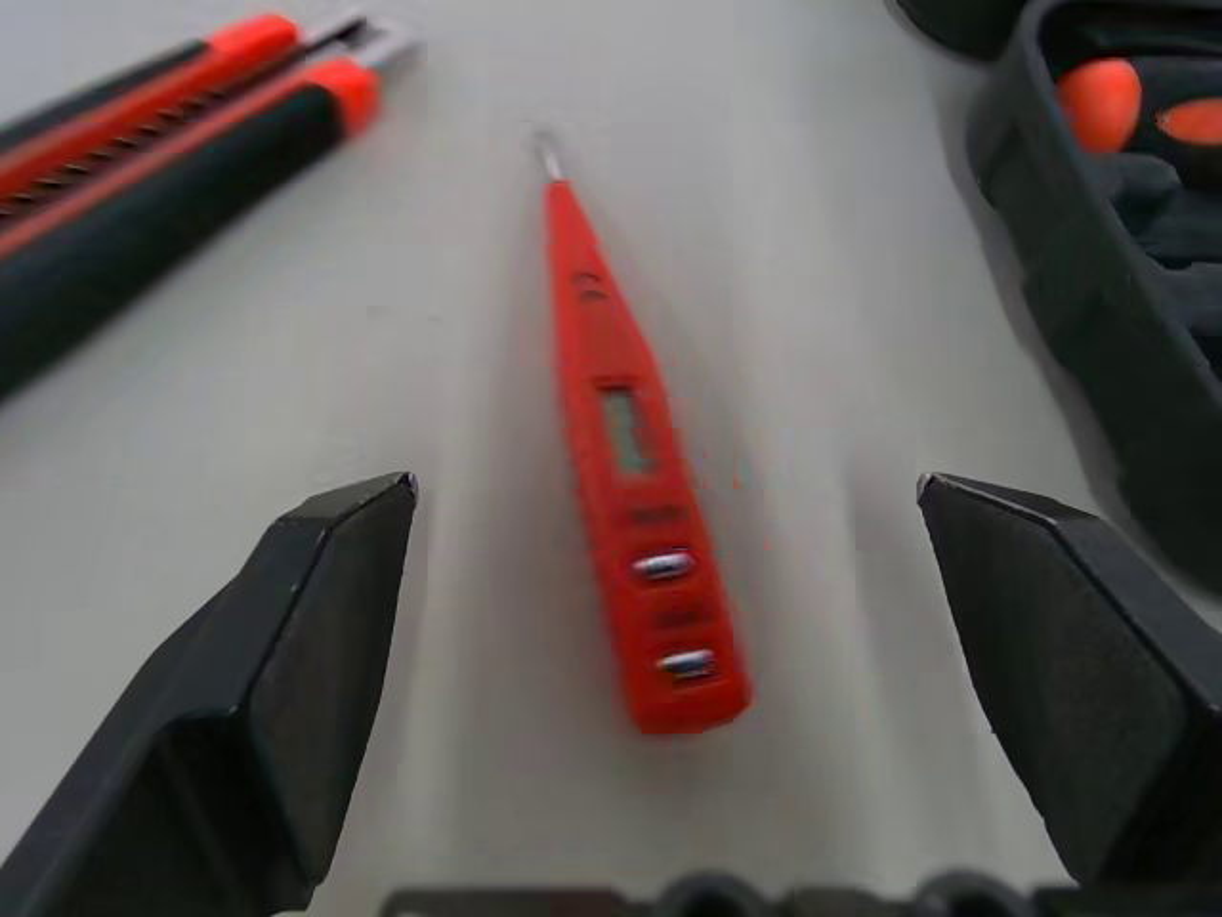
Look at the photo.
[INFO] breadth of the slim orange plastic tester pen: 2 cm.
[INFO] camera range to the slim orange plastic tester pen: 11 cm.
